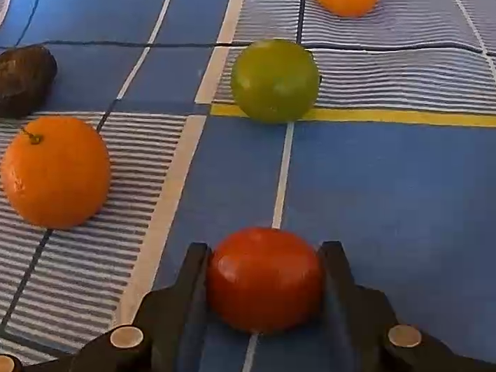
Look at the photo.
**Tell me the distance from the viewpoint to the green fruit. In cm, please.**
That's 15.1 cm.

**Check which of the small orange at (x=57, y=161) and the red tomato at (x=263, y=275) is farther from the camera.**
The small orange, I'd say.

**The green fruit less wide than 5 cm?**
Yes

